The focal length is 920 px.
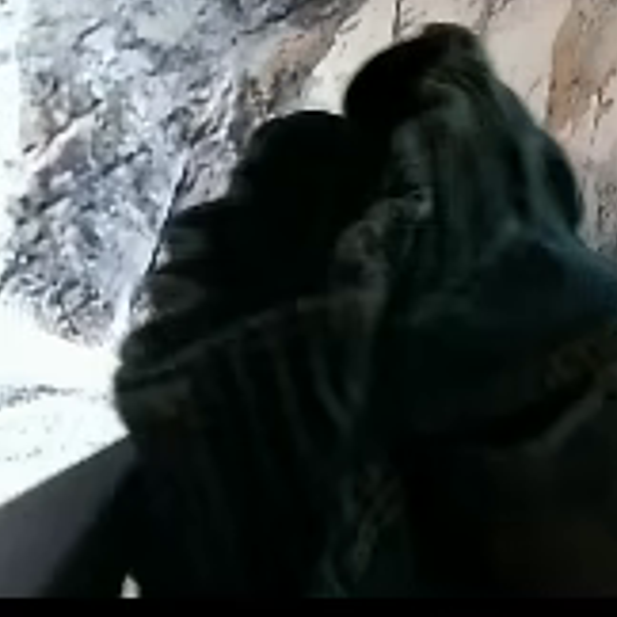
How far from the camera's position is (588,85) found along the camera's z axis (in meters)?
0.414

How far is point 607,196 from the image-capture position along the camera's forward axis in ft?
1.382

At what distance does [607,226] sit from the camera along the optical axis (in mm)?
421

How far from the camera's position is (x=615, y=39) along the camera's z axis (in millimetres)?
423

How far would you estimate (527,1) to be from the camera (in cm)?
38.6

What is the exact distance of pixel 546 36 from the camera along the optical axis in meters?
0.398
